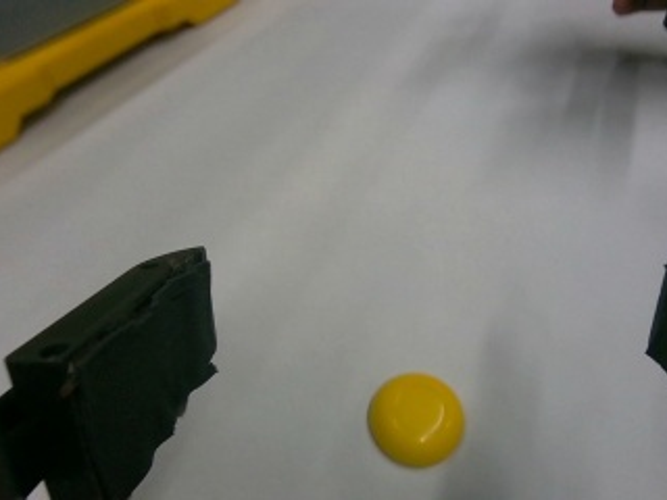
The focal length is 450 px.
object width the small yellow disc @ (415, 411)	2.9cm
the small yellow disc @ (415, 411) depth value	13.8cm
